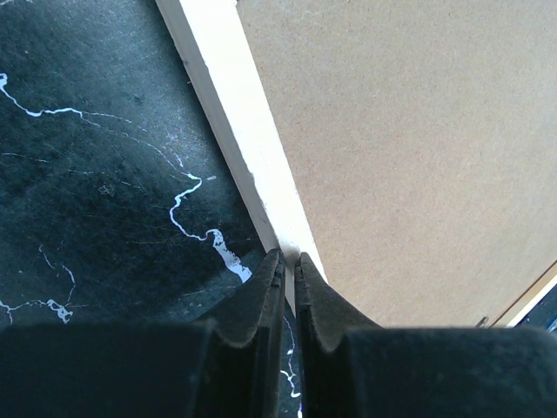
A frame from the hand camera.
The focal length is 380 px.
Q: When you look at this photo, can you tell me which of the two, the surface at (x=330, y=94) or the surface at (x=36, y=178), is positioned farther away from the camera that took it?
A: the surface at (x=330, y=94)
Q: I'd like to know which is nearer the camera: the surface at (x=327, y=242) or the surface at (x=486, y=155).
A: the surface at (x=327, y=242)
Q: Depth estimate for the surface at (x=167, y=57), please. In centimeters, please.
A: 11.6 cm
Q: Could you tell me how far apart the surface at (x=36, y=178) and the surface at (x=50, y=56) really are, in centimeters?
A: 3.4 cm
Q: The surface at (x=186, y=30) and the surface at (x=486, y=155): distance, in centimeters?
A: 18.4 cm
